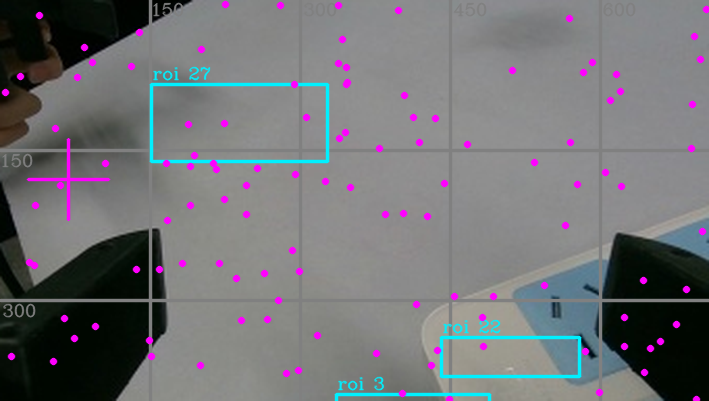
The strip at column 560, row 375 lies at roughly five inches from the camera.
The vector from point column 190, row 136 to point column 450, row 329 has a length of ten inches.
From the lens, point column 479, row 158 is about nine inches away.
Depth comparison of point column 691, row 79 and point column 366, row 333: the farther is point column 691, row 79.
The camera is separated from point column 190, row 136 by thirteen inches.
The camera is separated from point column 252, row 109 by thirteen inches.
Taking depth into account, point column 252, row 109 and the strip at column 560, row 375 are eleven inches apart.
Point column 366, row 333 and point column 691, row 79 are eight inches apart.
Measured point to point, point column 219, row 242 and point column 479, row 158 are six inches apart.
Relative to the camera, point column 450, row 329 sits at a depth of six inches.
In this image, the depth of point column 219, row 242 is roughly ten inches.
